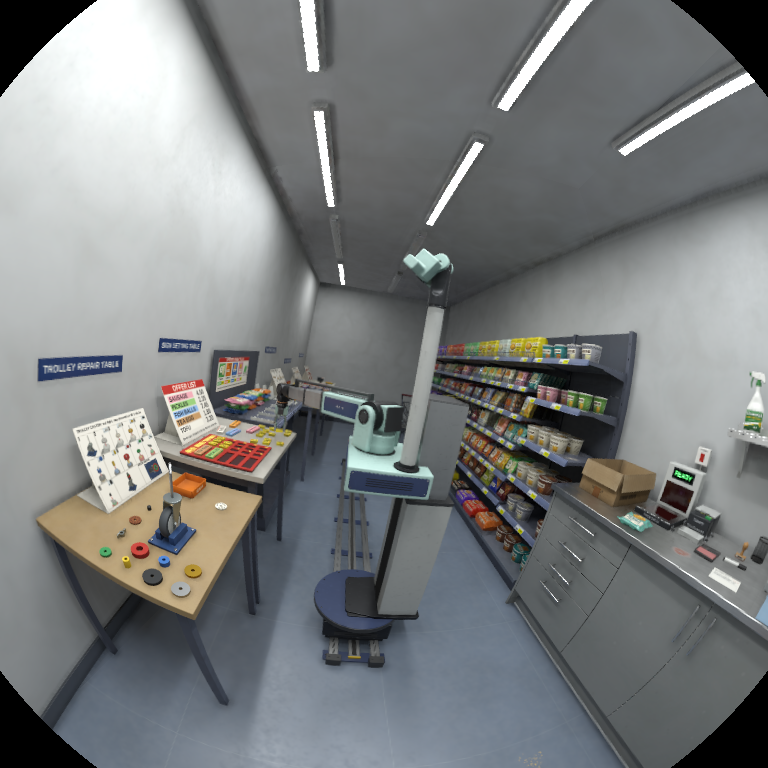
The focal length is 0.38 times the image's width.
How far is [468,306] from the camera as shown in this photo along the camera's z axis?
4757 millimetres

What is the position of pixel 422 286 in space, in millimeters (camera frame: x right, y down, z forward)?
(652, -1652, 4679)

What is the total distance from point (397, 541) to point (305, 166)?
242.5 centimetres

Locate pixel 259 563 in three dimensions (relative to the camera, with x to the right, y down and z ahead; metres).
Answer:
(-0.798, 1.150, 1.484)

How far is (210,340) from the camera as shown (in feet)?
5.380

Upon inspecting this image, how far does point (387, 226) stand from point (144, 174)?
2360mm

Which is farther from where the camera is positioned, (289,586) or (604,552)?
(289,586)

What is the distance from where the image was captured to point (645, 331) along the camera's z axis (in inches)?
51.65

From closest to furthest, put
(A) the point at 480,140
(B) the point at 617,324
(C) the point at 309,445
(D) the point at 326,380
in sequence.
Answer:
(A) the point at 480,140
(B) the point at 617,324
(C) the point at 309,445
(D) the point at 326,380

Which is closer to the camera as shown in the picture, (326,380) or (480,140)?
(480,140)

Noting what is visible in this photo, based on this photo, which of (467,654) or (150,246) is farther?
(467,654)

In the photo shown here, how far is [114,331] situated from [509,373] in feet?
8.877

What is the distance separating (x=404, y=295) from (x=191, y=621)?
5.732 m

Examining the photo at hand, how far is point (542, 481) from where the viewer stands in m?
1.646

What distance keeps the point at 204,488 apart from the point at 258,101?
2021 millimetres

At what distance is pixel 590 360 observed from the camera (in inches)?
55.89

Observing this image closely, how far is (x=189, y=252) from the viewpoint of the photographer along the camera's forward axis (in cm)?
115.5

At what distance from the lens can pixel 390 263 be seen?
379.1cm

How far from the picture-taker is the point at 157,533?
1.906ft

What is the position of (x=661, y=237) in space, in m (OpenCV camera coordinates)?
(1.831, -0.966, 1.090)

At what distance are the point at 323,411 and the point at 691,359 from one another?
200.9 cm

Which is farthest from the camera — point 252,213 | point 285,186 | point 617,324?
point 285,186

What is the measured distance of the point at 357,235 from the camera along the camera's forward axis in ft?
9.748
